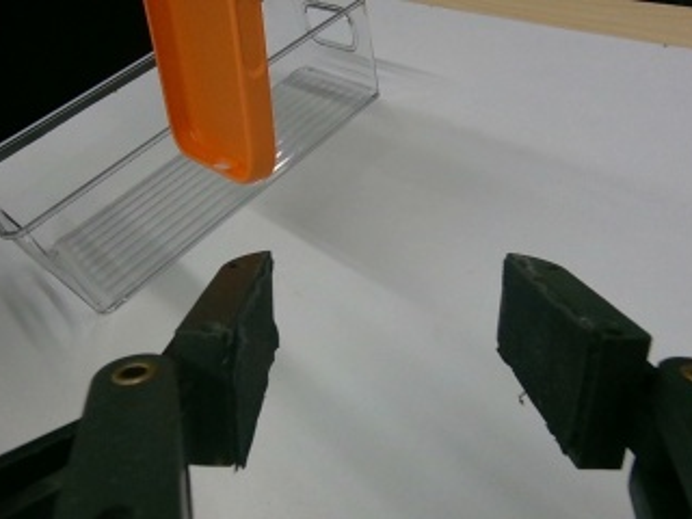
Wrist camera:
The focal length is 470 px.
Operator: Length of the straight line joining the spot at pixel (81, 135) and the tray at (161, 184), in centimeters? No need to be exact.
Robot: around 13 centimeters
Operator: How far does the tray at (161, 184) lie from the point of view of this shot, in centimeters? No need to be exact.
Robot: around 34 centimeters
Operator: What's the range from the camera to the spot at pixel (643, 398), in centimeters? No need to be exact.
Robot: around 7 centimeters
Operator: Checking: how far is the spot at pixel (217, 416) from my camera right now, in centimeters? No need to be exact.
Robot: around 7 centimeters
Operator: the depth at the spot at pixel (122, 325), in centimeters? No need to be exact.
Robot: around 27 centimeters
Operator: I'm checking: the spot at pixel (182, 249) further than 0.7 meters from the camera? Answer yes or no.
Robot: no
